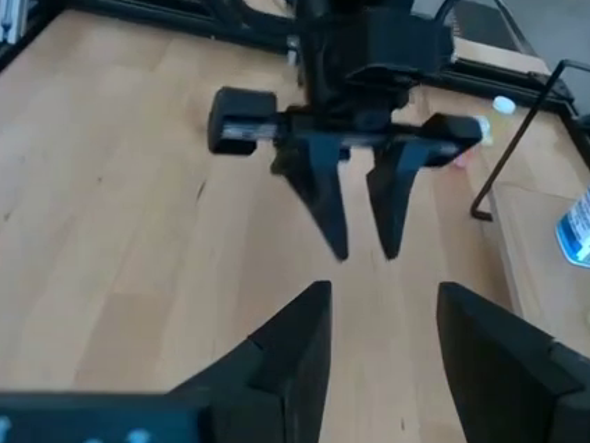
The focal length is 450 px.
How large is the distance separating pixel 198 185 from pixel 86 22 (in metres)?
0.347

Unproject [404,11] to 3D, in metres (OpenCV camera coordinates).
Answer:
(0.060, -0.115, 0.242)

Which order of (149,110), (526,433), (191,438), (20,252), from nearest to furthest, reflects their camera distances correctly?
(191,438)
(526,433)
(20,252)
(149,110)

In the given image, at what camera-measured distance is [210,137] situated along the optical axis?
0.288 m

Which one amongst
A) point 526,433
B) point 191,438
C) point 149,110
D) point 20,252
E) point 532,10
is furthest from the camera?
point 532,10

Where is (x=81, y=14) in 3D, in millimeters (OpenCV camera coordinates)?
(-285, -278, 634)

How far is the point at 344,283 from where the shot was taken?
38.0 centimetres

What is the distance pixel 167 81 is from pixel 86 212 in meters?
0.227

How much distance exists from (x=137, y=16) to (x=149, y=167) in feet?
0.998

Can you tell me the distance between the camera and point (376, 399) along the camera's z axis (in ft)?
1.022

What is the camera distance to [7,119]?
0.461 metres

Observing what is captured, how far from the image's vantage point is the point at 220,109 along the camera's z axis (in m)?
0.266

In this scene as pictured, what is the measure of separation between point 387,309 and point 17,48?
51.2cm

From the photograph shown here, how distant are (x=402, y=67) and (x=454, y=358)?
18.8 centimetres

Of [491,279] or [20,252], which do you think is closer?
[20,252]

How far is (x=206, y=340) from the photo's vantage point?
326 millimetres

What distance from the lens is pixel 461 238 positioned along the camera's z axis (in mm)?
441

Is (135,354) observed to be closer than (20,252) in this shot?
Yes

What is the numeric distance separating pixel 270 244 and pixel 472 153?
307 millimetres

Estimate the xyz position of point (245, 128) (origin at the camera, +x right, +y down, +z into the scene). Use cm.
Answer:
(-2.9, -5.5, 27.3)

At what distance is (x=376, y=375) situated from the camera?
32.4cm

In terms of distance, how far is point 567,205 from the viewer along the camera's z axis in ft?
1.428

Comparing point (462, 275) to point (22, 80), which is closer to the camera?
point (462, 275)
